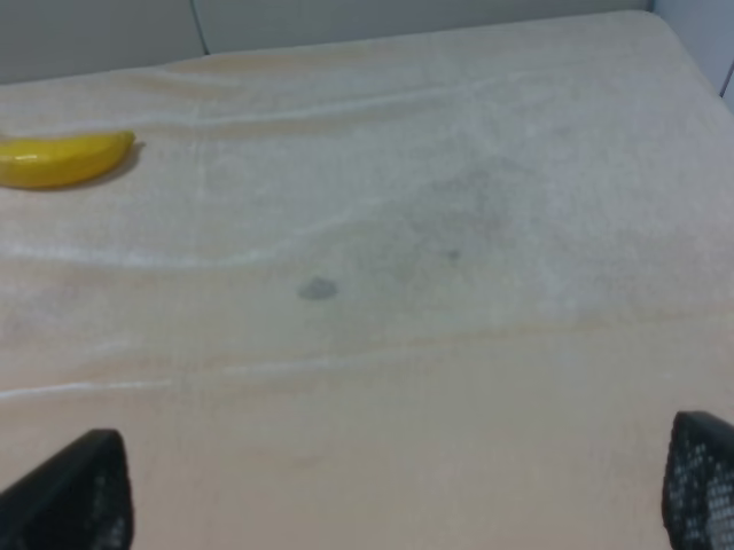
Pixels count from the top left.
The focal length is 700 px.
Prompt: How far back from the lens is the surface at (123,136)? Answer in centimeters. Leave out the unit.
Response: 56

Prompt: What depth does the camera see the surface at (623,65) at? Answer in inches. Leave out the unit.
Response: 24

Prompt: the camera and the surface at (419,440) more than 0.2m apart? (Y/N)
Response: Y

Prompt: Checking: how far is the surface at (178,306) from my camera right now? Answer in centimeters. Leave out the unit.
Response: 47

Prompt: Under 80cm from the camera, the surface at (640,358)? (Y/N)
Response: Y

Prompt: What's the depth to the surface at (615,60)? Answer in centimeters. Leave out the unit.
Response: 63

